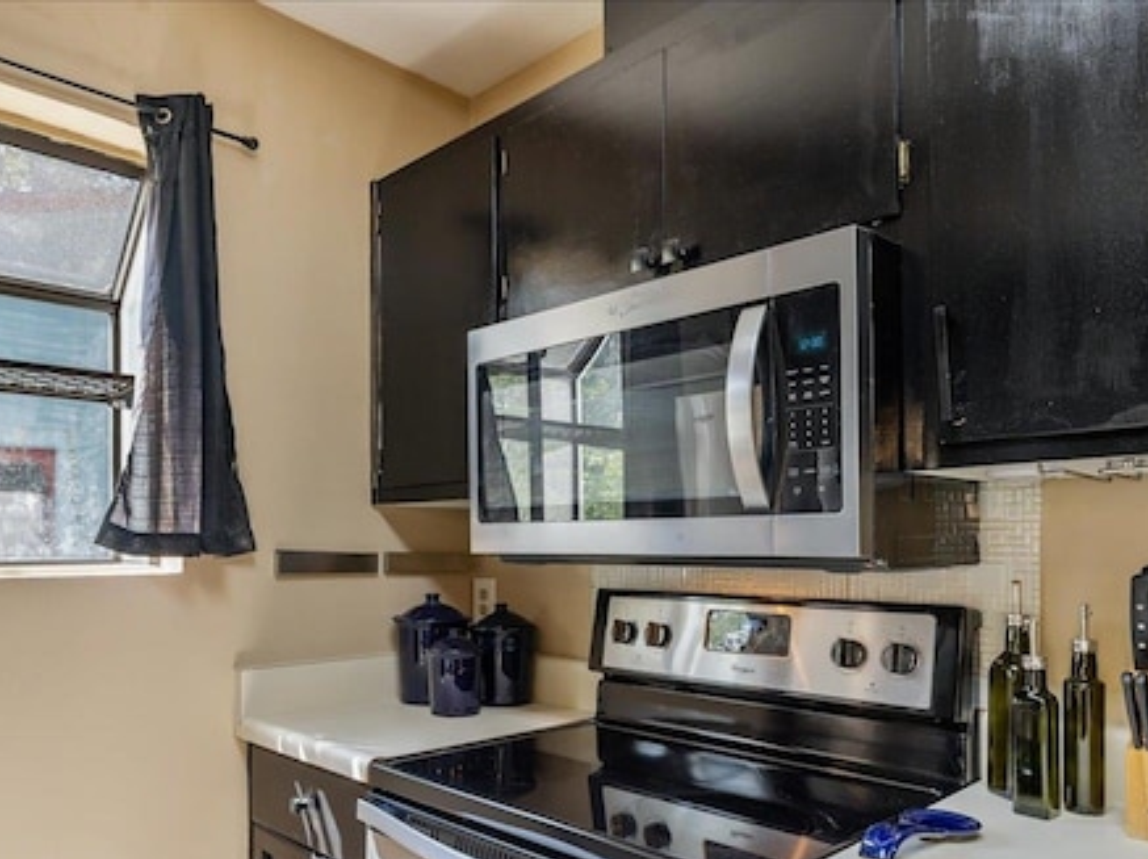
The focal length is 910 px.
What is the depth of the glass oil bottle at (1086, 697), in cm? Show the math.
Endpoints: (1083, 603), (1082, 815)
True size: about 29.6 cm
Size in the image = sqrt((1083 - 1082)^2 + (815 - 603)^2) = 212 px
Distance from the camera = focal length * true size / size in the image = 910 * 29.6 / 212 = 127.1 cm
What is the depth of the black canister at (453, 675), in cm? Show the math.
Endpoints: (452, 632), (454, 717)
True size: about 18.7 cm
Size in the image = sqrt((454 - 452)^2 + (717 - 632)^2) = 85 px
Distance from the camera = focal length * true size / size in the image = 910 * 18.7 / 85 = 200.2 cm
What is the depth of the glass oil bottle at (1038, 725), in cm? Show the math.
Endpoints: (1035, 649), (1035, 818)
True size: about 23.5 cm
Size in the image = 818 - 649 = 169 px
Distance from the camera = focal length * true size / size in the image = 910 * 23.5 / 169 = 126.5 cm
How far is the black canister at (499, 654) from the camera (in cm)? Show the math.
Endpoints: (499, 602), (515, 706)
True size: about 24.6 cm
Size in the image = sqrt((515 - 499)^2 + (706 - 602)^2) = 105 px
Distance from the camera = focal length * true size / size in the image = 910 * 24.6 / 105 = 213.2 cm
